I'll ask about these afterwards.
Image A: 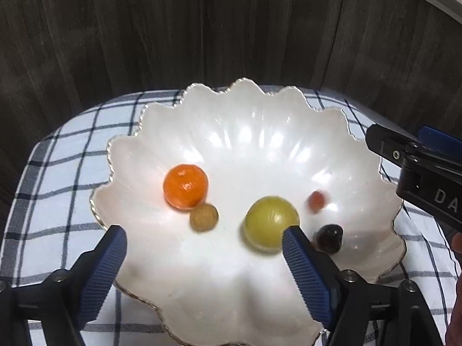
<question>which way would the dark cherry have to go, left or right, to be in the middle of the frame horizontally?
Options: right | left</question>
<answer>left</answer>
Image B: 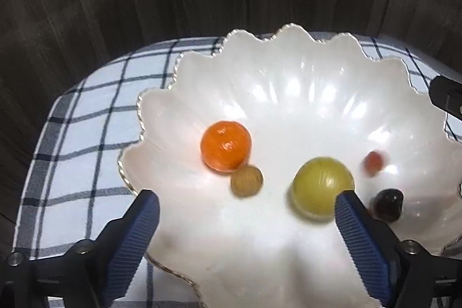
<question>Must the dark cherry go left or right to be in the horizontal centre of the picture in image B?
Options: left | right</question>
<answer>left</answer>
